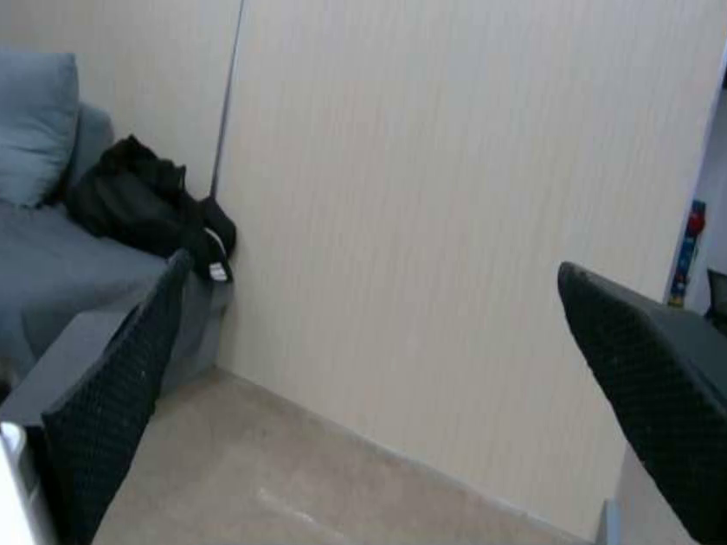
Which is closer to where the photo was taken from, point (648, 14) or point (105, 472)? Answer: The nearer one is point (105, 472).
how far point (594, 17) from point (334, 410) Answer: approx 107.1 centimetres
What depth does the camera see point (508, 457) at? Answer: Looks like 119.3 centimetres.
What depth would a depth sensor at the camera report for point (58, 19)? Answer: Maybe 149.3 centimetres.
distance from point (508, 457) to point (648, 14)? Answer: About 92.2 centimetres, straight-line.
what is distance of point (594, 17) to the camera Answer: Around 110.2 centimetres.
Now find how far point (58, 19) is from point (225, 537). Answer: I'd say 152.9 centimetres.
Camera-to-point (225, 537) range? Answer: It's about 79.6 centimetres away.
